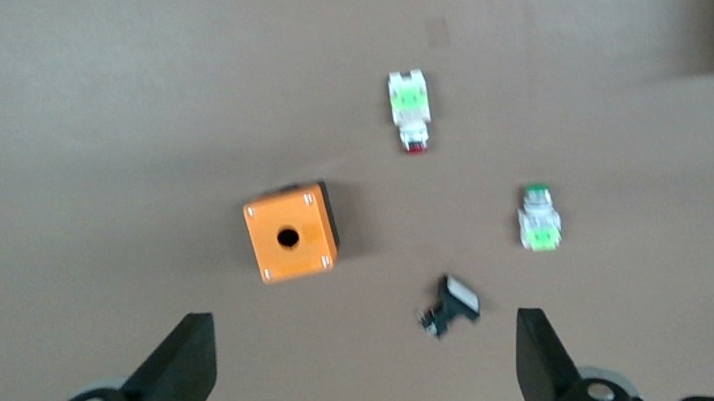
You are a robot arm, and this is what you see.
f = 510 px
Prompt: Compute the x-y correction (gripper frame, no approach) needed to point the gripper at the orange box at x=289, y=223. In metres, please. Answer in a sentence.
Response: To center the orange box at x=289, y=223 on the tool axis, the gripper moves 0.097 metres to the left and 0.056 metres down.

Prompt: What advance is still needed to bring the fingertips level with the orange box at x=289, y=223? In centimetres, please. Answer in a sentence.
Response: Measured along the approach axis, the fingertips are short of the orange box at x=289, y=223 by 32.2 centimetres.

